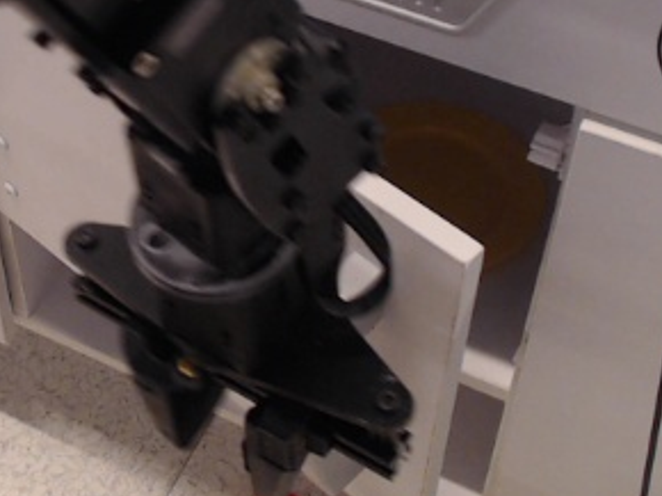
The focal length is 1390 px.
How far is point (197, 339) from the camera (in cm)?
34.4
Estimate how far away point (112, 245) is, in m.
0.37
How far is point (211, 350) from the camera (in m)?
0.34
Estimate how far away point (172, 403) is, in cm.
38.3
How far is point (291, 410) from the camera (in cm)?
34.8
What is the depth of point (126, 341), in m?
0.37
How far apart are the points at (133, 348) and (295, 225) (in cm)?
8.9
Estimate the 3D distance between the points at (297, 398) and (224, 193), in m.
0.09
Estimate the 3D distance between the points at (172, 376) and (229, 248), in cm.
8.9
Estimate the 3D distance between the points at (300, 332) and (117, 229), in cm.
5.7
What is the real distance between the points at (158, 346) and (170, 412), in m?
0.03
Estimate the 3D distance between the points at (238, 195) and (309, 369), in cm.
7.2
